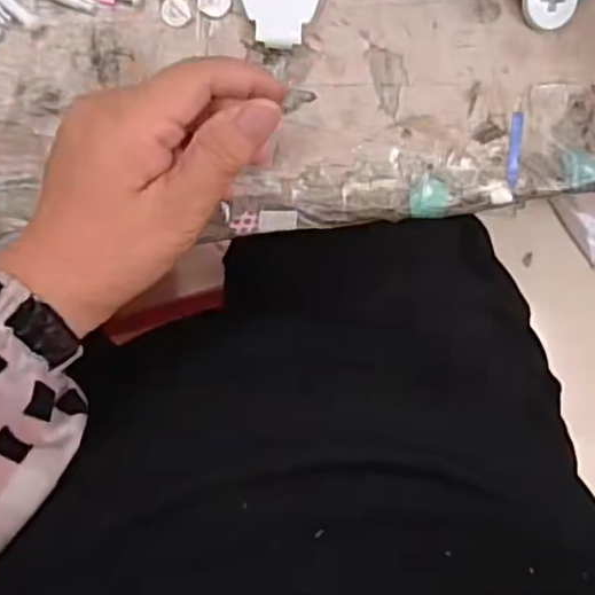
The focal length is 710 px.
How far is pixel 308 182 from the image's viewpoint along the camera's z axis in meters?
0.342

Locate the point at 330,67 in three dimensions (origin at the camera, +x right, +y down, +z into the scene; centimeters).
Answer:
(1.7, -11.4, 34.0)

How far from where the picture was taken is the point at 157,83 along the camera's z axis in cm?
26.7

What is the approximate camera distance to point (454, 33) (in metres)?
0.346

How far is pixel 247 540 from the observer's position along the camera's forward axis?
27.0 cm

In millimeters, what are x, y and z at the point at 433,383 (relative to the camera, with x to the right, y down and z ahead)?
(69, 41, 351)

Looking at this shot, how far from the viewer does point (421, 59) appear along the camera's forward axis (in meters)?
0.344

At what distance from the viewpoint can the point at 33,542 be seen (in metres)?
0.279

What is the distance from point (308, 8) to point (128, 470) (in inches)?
8.63

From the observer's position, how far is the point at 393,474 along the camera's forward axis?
28.1 centimetres

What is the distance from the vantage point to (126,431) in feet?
1.014

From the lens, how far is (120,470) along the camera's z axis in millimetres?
297

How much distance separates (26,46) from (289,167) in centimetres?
13.0

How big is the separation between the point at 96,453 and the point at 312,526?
91mm

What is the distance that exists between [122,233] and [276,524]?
0.399ft

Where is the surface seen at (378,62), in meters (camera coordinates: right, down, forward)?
(0.042, -0.118, 0.342)
